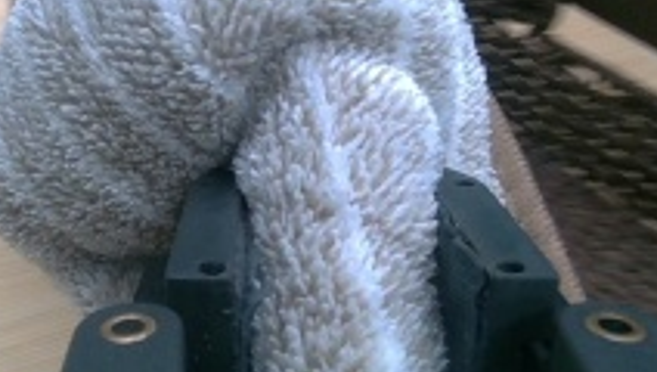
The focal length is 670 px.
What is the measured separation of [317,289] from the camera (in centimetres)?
8.3

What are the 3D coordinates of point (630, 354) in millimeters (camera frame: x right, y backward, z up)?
(30, -70, -17)

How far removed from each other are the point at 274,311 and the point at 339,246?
1.1 cm

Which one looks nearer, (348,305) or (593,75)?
(348,305)

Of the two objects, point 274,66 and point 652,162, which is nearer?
point 274,66

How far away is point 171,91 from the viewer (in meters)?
0.089

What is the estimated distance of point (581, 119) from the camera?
1.280ft

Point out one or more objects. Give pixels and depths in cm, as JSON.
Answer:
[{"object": "rolled grey towel", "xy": [258, 103], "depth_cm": 9.1}]

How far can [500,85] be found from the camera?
418 millimetres

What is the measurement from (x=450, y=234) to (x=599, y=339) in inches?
0.84

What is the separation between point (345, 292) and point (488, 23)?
14.25 inches

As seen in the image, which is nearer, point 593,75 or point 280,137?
point 280,137

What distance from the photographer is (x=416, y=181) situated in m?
0.090

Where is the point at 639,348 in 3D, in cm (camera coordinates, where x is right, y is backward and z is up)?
(3.1, -7.1, -1.6)

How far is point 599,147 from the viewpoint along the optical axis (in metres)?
0.385

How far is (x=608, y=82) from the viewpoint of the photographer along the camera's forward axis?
378 mm

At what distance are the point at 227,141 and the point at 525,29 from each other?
0.344 metres

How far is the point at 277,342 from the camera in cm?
8.2
